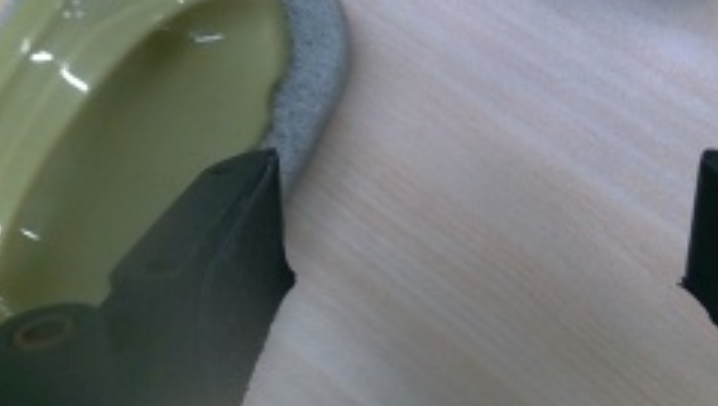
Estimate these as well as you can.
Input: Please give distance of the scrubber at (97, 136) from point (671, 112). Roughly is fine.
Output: 132 mm
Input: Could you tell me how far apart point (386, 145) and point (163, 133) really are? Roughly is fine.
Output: 56 mm
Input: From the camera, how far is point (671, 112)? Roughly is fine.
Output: 156 mm
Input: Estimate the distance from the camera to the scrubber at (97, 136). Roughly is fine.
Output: 132 mm
